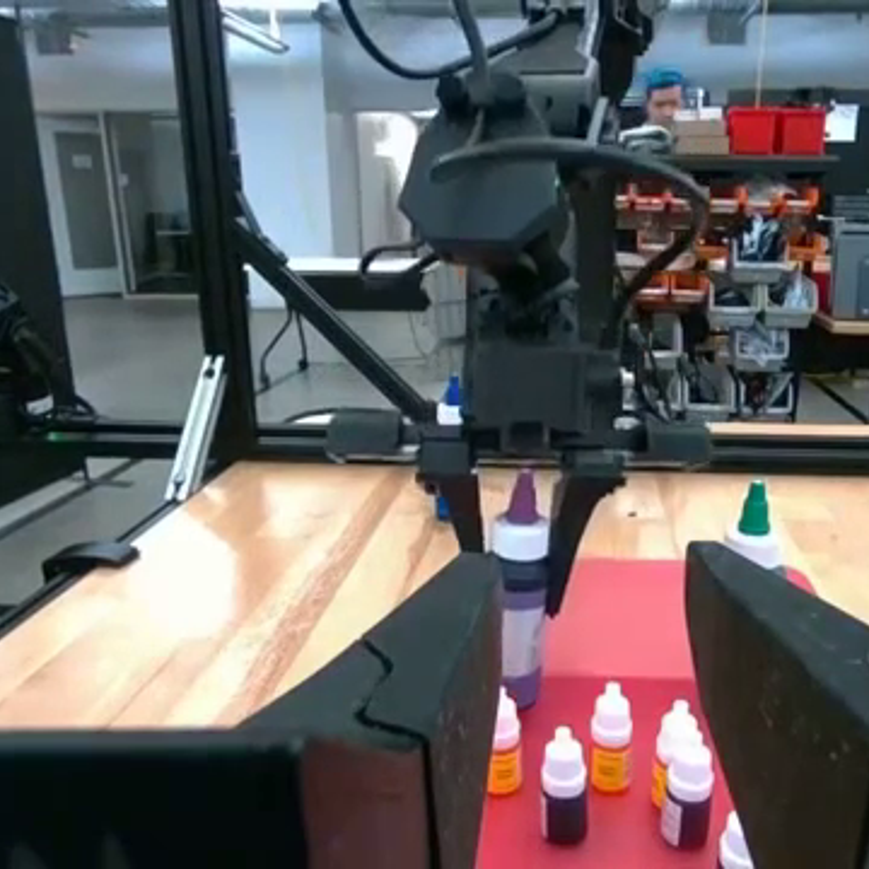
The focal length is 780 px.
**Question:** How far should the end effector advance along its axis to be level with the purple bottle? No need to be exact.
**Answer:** Projected onto the approach axis, the distance from the fingertips to the purple bottle comes to 227 millimeters.

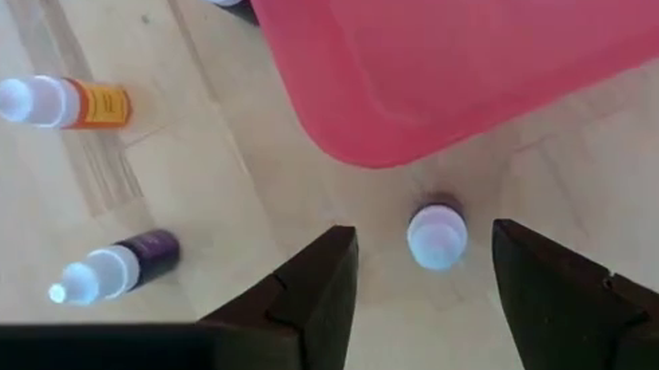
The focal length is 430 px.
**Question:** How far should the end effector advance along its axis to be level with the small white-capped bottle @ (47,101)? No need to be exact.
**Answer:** Projected onto the approach axis, the distance from the fingertips to the small white-capped bottle @ (47,101) comes to 45 millimeters.

